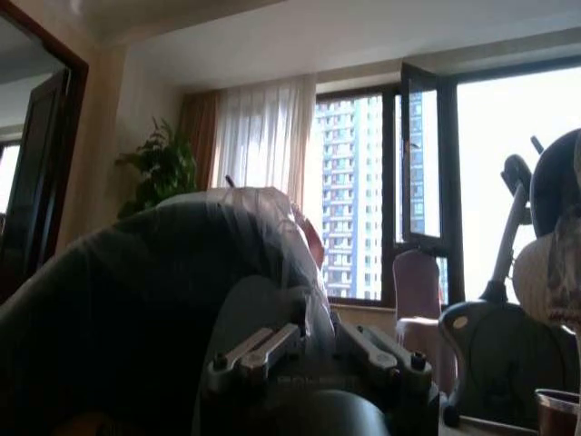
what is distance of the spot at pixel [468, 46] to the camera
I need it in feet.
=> 8.8
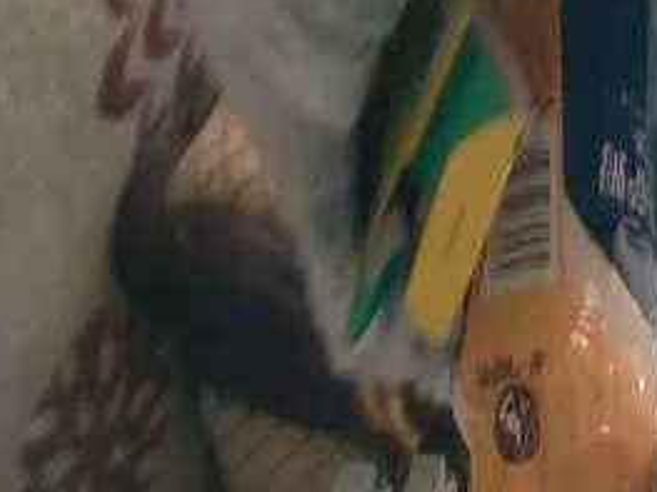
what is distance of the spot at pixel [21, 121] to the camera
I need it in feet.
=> 2.0
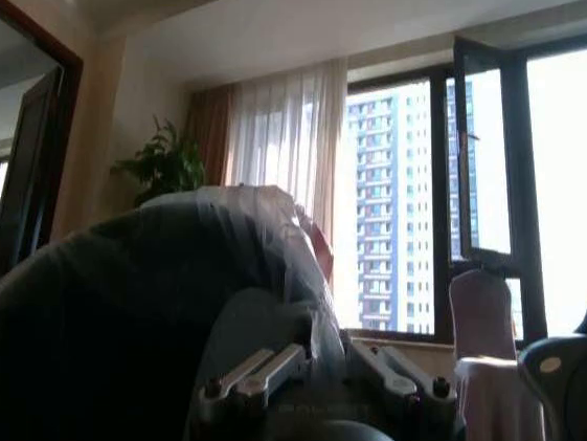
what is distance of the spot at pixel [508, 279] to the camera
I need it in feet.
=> 8.1
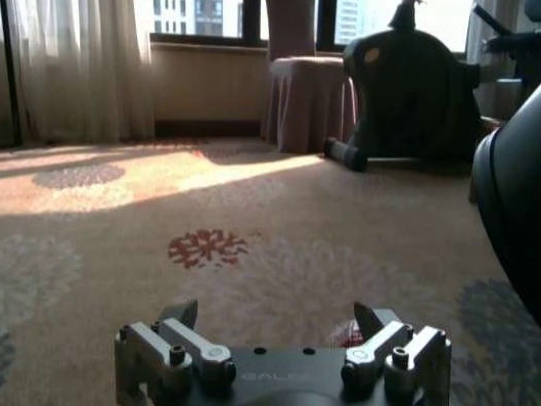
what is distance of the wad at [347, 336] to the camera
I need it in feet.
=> 1.9
